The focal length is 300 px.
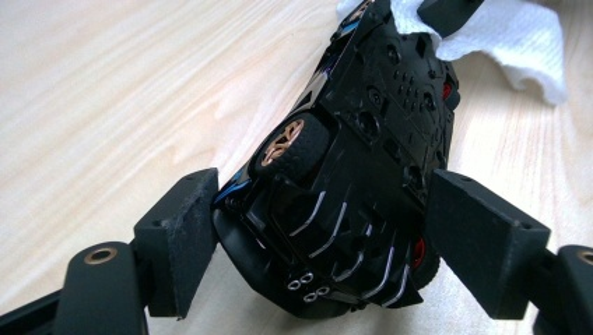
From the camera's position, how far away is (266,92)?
189mm

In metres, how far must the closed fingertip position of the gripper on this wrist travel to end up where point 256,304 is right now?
0.053

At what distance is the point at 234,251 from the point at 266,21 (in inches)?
8.21

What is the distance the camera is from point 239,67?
0.673 feet

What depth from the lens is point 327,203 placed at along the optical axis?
77 millimetres

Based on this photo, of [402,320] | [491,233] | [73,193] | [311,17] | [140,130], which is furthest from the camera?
[311,17]

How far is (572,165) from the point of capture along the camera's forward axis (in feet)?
0.474

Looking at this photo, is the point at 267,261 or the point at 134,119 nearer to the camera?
the point at 267,261

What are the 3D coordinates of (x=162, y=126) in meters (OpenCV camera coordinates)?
(-0.079, -0.024, 0.178)

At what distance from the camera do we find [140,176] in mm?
158

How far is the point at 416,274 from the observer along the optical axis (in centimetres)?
9.0

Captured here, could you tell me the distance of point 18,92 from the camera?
20.6 cm

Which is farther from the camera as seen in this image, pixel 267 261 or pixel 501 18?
pixel 501 18

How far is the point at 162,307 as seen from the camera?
66mm

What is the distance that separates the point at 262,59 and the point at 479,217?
0.577 feet

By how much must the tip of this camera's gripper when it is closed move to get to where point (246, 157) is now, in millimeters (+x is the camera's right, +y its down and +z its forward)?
(-36, -13, 47)

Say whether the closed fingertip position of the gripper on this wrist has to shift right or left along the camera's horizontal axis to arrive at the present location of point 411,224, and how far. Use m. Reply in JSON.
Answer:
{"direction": "right", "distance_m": 0.025}

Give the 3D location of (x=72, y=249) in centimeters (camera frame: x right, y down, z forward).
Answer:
(-10.2, 3.7, 13.7)

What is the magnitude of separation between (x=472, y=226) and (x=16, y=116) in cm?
25.5

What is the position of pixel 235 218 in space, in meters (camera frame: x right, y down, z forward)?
(-0.016, 0.014, 0.082)

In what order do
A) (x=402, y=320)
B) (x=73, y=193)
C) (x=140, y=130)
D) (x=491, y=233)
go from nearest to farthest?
(x=491, y=233) → (x=402, y=320) → (x=73, y=193) → (x=140, y=130)

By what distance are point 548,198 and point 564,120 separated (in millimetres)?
55

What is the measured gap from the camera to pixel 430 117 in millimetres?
116

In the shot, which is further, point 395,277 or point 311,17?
point 311,17

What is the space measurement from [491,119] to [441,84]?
0.052 metres

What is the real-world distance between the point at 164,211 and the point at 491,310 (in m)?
0.077

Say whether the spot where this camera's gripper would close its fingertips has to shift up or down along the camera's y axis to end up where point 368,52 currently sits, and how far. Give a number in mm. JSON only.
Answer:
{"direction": "up", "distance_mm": 45}
